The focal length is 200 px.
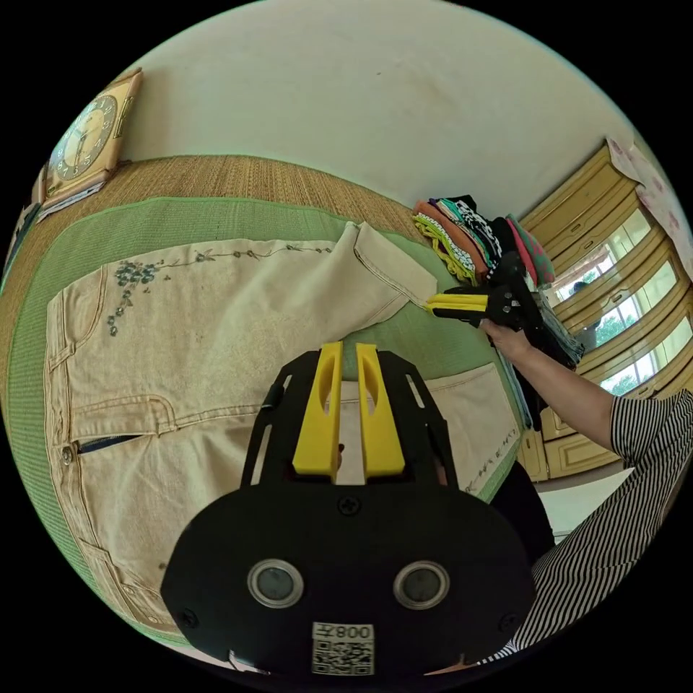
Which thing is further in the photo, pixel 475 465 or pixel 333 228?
pixel 333 228

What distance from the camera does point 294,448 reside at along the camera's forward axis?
0.220 feet

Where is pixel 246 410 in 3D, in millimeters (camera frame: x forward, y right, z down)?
(165, -93, 51)

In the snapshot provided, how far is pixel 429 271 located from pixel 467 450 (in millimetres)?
442

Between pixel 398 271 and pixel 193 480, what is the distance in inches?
17.92

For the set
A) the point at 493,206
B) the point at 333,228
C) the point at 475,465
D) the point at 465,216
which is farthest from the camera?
the point at 493,206

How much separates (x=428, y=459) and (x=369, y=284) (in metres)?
0.30

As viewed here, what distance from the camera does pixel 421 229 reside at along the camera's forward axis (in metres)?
0.62

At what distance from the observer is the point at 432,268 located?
51.5 cm

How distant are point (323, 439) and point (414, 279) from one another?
423mm

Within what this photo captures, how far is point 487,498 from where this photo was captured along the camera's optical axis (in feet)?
0.89

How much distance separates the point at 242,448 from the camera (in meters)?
0.15

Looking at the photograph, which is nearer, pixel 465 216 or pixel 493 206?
pixel 465 216

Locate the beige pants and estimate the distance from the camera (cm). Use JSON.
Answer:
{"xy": [188, 339], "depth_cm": 16.0}

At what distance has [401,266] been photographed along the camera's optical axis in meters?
0.41

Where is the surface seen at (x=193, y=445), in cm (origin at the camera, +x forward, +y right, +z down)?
(12.6, -12.9, 7.6)

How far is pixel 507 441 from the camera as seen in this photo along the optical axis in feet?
1.19

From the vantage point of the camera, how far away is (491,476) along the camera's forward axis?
29.2 centimetres
